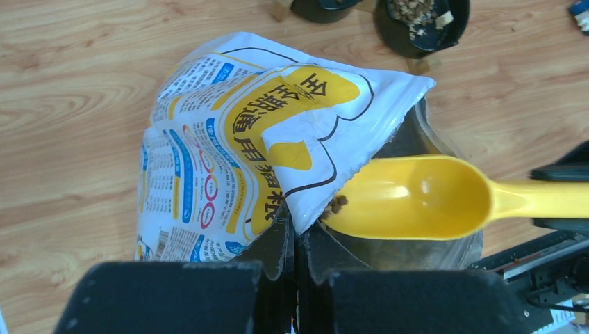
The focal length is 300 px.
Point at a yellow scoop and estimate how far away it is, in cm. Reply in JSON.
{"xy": [422, 197], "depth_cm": 21.3}
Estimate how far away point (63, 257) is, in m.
0.366
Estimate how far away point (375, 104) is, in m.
0.142
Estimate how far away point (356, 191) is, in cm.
21.8
